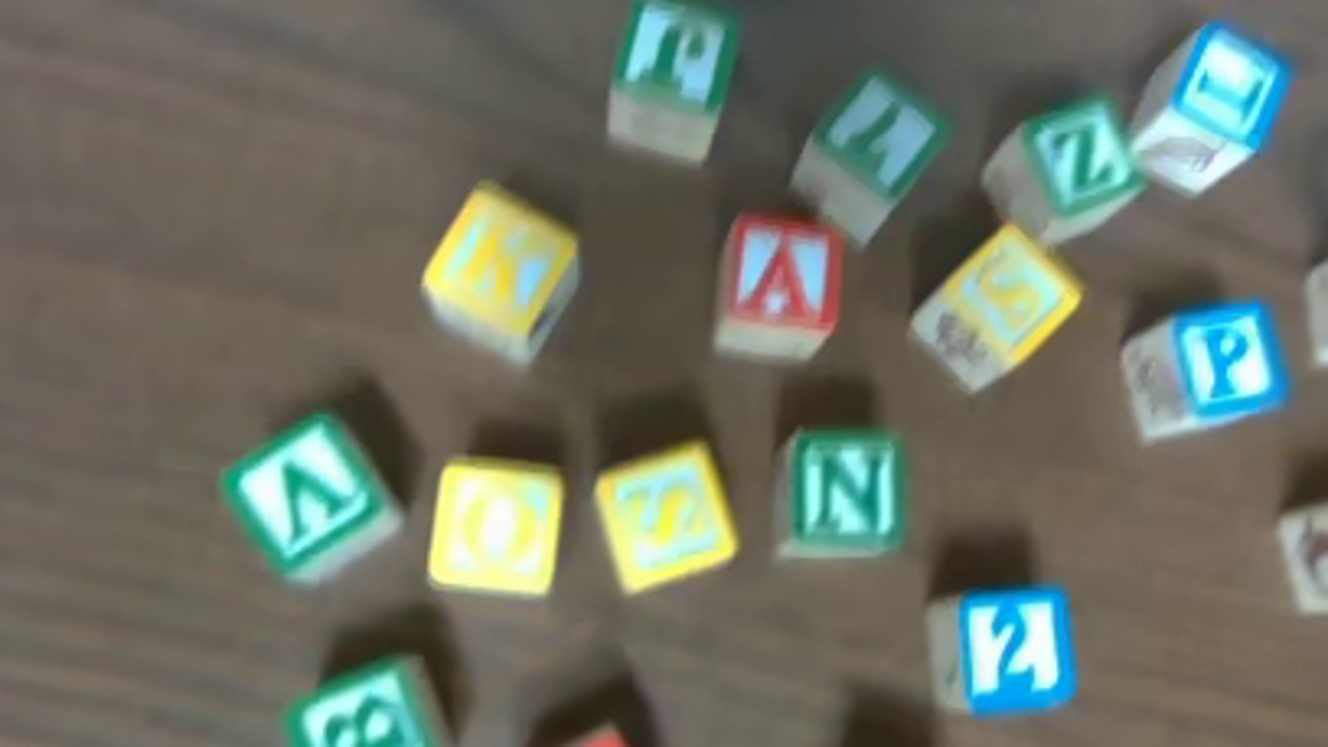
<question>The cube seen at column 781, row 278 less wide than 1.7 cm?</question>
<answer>No</answer>
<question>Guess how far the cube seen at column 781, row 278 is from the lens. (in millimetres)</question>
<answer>283 mm</answer>
